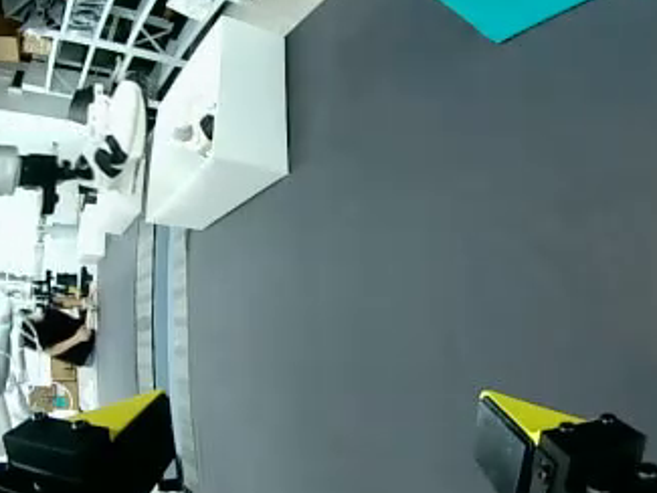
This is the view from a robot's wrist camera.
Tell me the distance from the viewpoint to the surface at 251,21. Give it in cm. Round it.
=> Around 287 cm.
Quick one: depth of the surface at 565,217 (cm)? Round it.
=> Around 34 cm.
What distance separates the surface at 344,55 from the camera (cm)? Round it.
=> Around 62 cm.
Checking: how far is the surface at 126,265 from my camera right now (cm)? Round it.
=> Around 169 cm.
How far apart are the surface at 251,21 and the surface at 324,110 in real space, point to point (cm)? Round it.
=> Around 274 cm.
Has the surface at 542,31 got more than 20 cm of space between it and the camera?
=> Yep.
